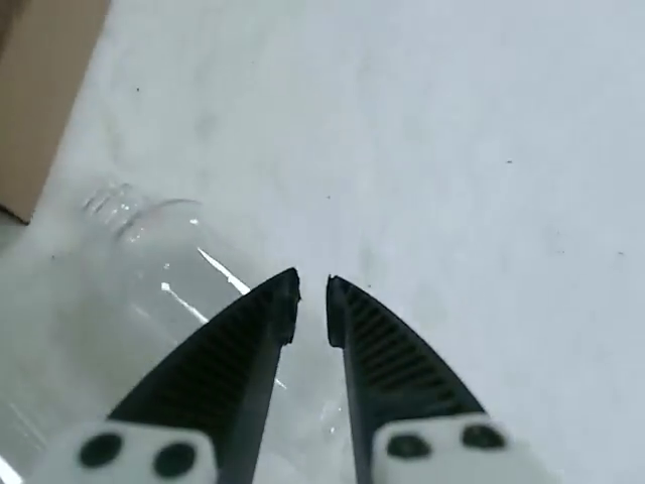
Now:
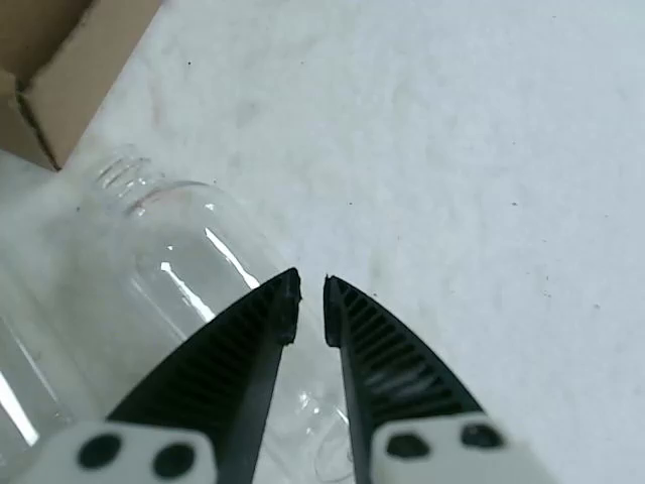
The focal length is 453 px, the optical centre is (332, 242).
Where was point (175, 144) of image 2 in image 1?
[153, 165]
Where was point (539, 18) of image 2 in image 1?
out of view
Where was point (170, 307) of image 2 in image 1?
[169, 324]
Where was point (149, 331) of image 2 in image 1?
[151, 350]
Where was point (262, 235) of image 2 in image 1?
[250, 241]
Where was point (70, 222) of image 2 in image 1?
[62, 256]
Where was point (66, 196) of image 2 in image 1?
[55, 232]
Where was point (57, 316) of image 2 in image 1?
[62, 347]
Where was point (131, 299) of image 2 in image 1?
[130, 322]
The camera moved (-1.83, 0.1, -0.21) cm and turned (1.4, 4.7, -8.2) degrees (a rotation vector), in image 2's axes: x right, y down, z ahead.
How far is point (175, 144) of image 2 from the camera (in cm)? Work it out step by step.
Same point in image 1: (153, 165)
Lens distortion: small
With the camera's turn undone = (153, 165) rotated by (-1.4, -4.7, 8.2) degrees = (122, 146)
Shift in x = 122 - 175 = -53 px
Pixels from centre = 122 - 332 = -210 px
Depth = (focal length · move right - pixels from centre · move ahead) / shift = (453 · (-1.83) - (-210) · (-0.21)) / (-53) = (-828.99 - 44.1) / (-53) = -873.09 / (-53) = 16.5 cm
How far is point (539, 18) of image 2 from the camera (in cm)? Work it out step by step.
Same point in image 1: out of view, so can't triangulate
Estimated depth ≈ 24.4 cm
